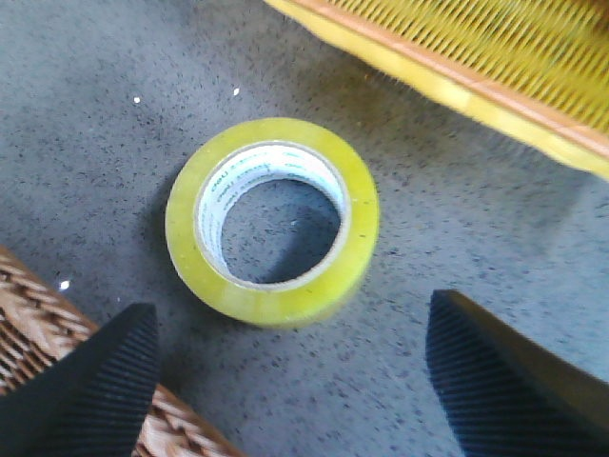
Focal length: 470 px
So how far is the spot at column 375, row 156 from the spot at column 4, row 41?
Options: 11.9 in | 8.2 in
11.9 in

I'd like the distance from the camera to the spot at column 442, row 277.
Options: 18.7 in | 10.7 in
10.7 in

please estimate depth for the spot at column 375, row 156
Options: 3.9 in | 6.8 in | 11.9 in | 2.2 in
11.9 in

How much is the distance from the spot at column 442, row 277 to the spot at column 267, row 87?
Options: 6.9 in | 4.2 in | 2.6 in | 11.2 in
6.9 in

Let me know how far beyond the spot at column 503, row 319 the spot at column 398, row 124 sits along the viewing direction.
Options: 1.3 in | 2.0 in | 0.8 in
2.0 in

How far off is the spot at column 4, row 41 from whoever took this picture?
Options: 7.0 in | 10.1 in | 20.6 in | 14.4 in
14.4 in

